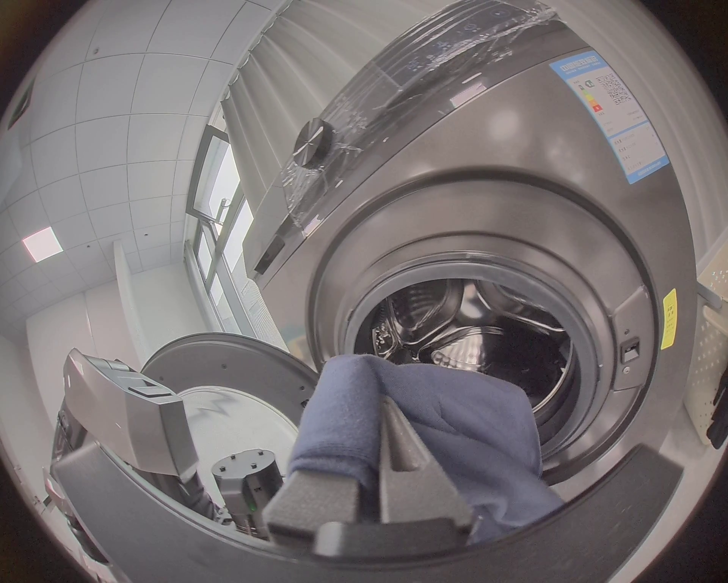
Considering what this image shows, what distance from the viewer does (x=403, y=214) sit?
0.176 meters

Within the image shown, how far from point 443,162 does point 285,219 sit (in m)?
0.202

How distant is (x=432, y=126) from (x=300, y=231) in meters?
0.194

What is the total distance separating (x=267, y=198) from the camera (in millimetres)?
279

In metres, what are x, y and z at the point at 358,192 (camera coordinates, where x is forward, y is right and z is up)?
(0.185, -0.006, 0.098)

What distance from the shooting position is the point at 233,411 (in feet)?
0.764

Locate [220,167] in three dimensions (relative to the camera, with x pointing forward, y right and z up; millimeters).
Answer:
(1813, -1753, 1488)

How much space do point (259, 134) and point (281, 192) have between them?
4.087 feet

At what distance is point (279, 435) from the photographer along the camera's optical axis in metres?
0.246

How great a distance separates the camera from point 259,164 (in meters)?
1.007

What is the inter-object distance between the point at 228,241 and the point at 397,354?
258.0cm

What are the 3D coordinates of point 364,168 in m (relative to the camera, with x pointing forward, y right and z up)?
(0.171, 0.000, 0.118)

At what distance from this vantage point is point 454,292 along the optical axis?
0.444 m

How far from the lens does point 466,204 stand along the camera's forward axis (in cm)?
14.3

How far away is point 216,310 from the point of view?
2.948 metres

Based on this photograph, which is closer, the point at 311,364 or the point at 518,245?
the point at 518,245

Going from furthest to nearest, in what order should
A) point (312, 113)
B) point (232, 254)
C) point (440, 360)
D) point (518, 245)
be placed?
1. point (232, 254)
2. point (312, 113)
3. point (440, 360)
4. point (518, 245)

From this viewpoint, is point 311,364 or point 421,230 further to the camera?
point 311,364

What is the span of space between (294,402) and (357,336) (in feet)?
0.502

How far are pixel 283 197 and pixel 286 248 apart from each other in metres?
0.073

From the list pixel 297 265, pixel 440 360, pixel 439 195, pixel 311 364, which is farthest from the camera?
pixel 440 360

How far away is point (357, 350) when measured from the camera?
0.278 m

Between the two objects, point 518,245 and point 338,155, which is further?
point 338,155
